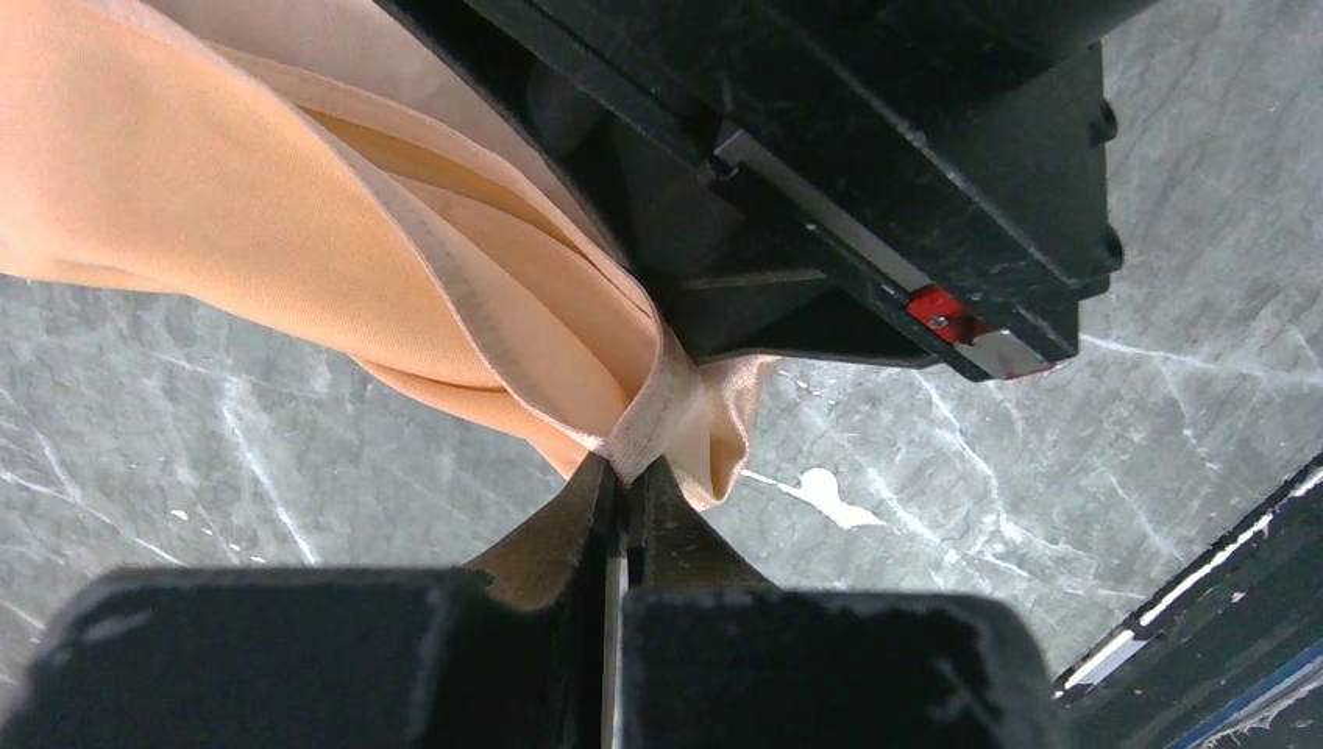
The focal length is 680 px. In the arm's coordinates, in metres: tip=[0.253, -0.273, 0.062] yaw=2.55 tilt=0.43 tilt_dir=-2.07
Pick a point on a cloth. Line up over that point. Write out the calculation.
Cloth: at (259, 164)
Where the gripper would land: (647, 360)
Offset right in the picture ~ -0.085 m
Offset up in the picture ~ 0.058 m
Picture right, in the arm's axes = (cos(yaw), sin(yaw)) = (cos(2.55), sin(2.55)) = (-0.830, 0.558)
Picture up, in the arm's axes = (-sin(yaw), cos(yaw)) = (-0.558, -0.830)
Move = offset right * picture right + offset up * picture up = -0.085 * (-0.830, 0.558) + 0.058 * (-0.558, -0.830) = (0.038, -0.096) m
Goal = tip + move = (0.253, -0.273) + (0.038, -0.096) = (0.291, -0.369) m
Length of the move = sqrt(0.038**2 + (-0.096)**2) = 0.103 m
Lined up before moving (within 0.02 m)? 0.103 >= 0.02, so no
